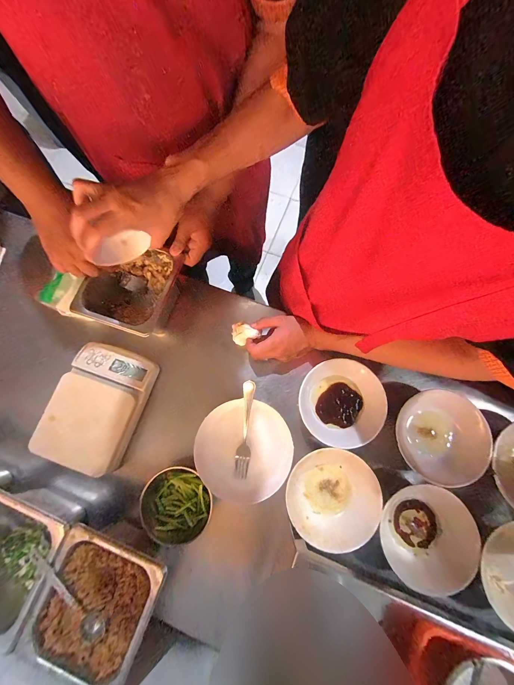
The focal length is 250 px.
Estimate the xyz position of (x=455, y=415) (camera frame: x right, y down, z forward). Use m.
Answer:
(0.372, 0.137, 0.477)

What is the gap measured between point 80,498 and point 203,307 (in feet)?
1.470

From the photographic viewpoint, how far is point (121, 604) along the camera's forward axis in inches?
14.52

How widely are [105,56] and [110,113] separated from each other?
7.6 cm

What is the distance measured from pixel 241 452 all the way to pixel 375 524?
24.9 centimetres

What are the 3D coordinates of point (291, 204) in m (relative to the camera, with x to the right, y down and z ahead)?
(0.223, -0.893, 1.641)

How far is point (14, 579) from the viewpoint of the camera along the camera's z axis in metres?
0.432

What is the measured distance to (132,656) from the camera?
0.345 m

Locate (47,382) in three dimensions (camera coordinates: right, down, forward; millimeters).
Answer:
(-537, 102, 651)

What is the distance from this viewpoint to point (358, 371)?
1.634ft

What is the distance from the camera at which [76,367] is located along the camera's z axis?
1.618 ft

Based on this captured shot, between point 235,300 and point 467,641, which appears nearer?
point 467,641

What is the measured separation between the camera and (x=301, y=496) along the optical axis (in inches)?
18.06

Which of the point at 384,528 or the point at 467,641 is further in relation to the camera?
the point at 384,528

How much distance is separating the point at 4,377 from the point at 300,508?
72.5 cm

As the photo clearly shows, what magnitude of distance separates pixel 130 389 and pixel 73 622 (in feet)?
1.130

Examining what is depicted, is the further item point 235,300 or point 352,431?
point 235,300

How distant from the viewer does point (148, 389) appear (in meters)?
0.494

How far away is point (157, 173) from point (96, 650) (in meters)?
0.666

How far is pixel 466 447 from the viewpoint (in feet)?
1.482

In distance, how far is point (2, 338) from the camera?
0.616 m
